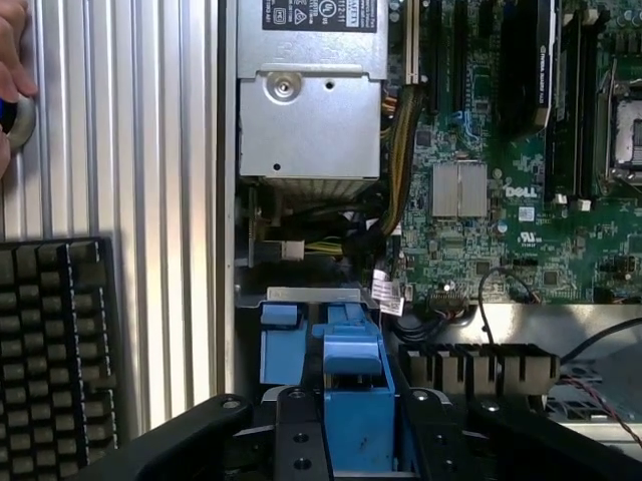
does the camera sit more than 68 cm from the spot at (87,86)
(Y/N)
N
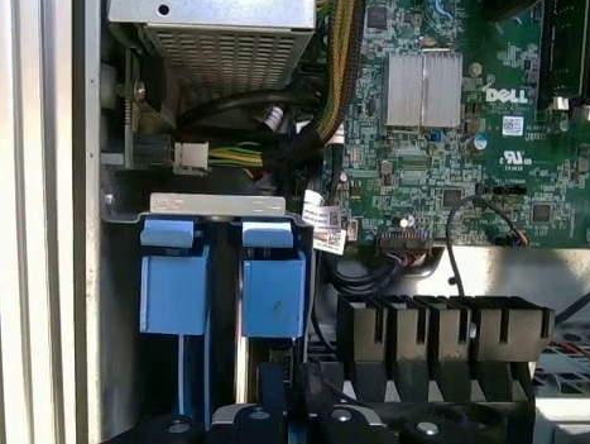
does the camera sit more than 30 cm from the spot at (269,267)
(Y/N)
N
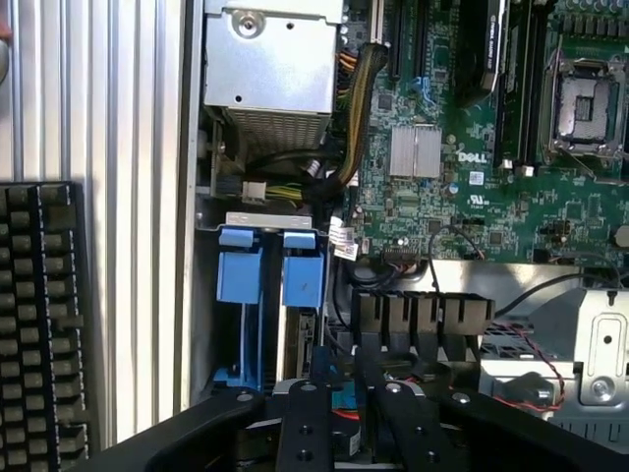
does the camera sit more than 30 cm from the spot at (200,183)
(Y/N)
N
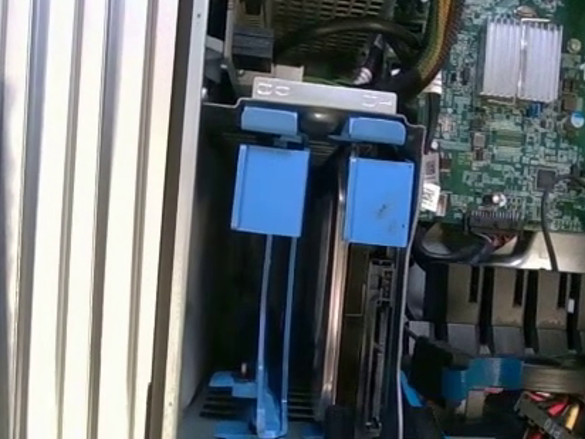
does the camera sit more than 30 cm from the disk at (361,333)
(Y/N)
N
